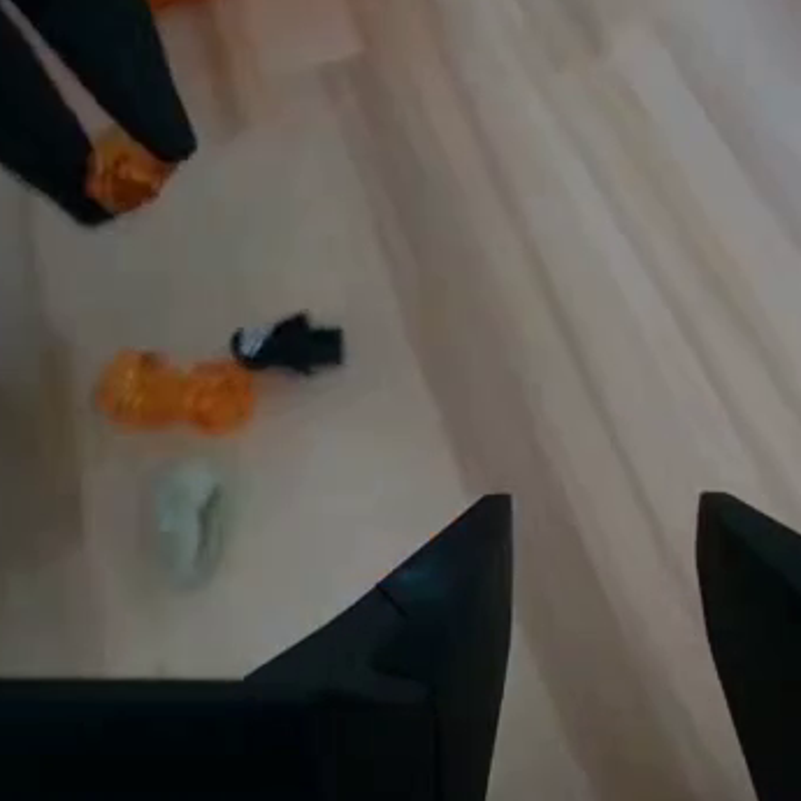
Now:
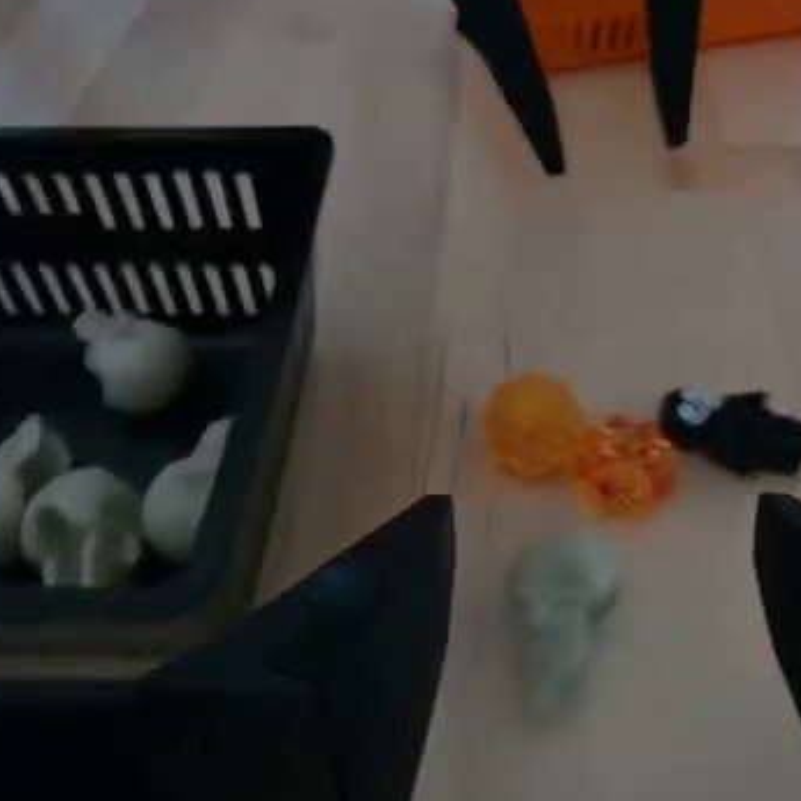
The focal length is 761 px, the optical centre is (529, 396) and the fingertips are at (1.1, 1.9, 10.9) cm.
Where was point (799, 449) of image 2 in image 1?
[336, 350]
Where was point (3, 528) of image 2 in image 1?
out of view
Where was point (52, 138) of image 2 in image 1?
out of view
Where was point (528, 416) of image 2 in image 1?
[129, 389]
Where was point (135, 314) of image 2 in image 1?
out of view
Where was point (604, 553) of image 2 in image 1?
[204, 468]
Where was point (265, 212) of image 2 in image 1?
out of view
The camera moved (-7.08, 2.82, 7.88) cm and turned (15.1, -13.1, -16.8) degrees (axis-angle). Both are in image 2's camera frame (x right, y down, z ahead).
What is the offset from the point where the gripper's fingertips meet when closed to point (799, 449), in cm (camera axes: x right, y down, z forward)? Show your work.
Same point in image 1: (336, 350)
Lens distortion: small
Corrected for the turn = (336, 350) rotated by (-15.1, 13.1, 16.8) degrees = (503, 521)
Shift in x = 503 − 799 = -296 px
Pixels from centre = 503 − 529 = -26 px
Depth = (focal length × move right − pixels from centre × move ahead) / shift = (761 × (-7.08) − (-26) × 7.88) / (-296) = (-5387.88 − (-204.88)) / (-296) = -5183 / (-296) = 17.5 cm
Right of the camera = (x − centre x) × depth / focal length = (799 − 529) × 17.5 / 761 = 6.2 cm
Down from the camera = (y − centre y) × depth / focal length = (449 − 396) × 17.5 / 761 = 1.2 cm
From the fingertips = (right, down, depth) − fingertips = (6.2, 1.2, 17.5) − (1.1, 1.9, 10.9) = (5.1, -0.7, 6.6) cm
Between the fingers? no
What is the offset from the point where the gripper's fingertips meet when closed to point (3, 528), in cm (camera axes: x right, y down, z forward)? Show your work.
Same point in image 1: out of view, so can't triangulate
Estimated depth ≈ 14.7 cm
Right of the camera = (x − centre x) × depth / focal length = (3 − 529) × 14.7 / 761 = -10.2 cm
Down from the camera = (y − centre y) × depth / focal length = (528 − 396) × 14.7 / 761 = 2.5 cm
From the fingertips = (right, down, depth) − fingertips = (-10.2, 2.5, 14.7) − (1.1, 1.9, 10.9) = (-11.3, 0.6, 3.8) cm
Between the fingers? no
